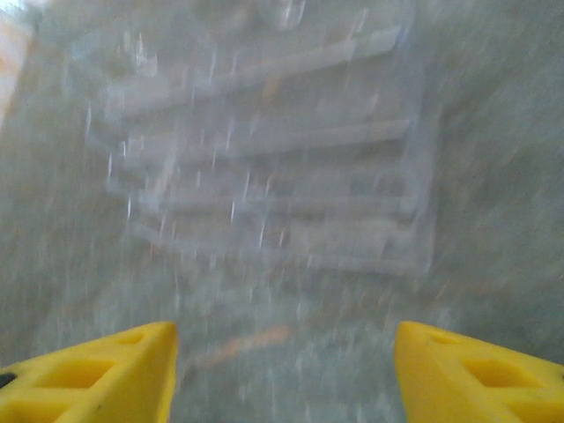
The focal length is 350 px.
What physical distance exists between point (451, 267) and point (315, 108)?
0.405 feet

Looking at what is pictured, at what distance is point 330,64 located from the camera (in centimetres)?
22.3

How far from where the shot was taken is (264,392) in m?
0.185

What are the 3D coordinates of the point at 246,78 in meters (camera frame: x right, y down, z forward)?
(-0.030, -0.099, 0.263)

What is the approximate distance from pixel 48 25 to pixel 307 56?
592 mm

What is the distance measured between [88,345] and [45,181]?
422 millimetres

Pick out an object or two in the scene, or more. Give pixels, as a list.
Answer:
- clear acrylic tiered rack [264,150]

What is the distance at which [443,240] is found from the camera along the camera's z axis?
15.9 cm

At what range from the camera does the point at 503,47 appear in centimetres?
16.9

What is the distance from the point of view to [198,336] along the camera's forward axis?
22.0 centimetres

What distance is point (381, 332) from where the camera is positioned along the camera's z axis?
6.39 inches

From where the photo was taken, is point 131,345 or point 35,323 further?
point 35,323

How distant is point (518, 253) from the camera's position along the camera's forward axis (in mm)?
142

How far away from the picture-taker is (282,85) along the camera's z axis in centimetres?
23.9

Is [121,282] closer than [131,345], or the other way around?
[131,345]

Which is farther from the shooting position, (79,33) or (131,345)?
(79,33)

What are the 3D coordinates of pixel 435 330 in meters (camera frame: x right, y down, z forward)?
(0.038, 0.030, 0.086)

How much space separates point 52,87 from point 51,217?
22.9cm
